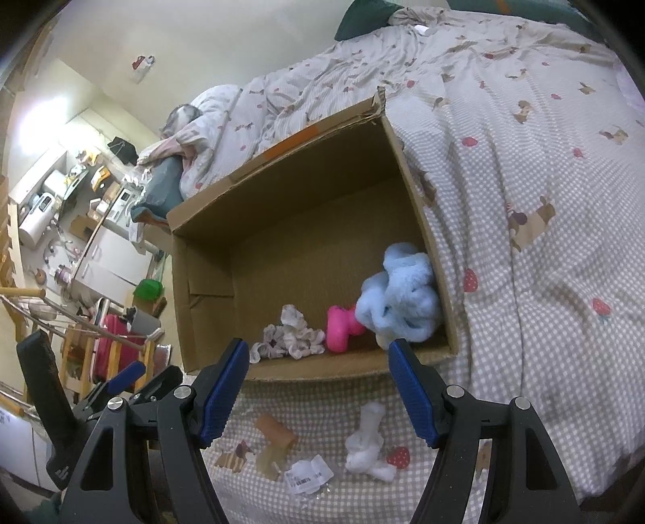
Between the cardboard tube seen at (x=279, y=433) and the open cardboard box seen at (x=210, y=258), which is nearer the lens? The cardboard tube.
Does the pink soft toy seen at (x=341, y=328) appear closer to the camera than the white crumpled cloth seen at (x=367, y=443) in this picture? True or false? False.
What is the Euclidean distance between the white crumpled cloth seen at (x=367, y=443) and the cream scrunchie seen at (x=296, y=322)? About 14.4 centimetres.
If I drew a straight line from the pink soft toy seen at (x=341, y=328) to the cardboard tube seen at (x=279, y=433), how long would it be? About 14.1 centimetres.
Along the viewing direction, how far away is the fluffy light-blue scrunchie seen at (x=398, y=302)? About 15.2 centimetres.
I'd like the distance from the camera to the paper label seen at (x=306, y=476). About 19.4 centimetres.
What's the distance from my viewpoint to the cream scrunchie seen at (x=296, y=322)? About 26.1 centimetres.
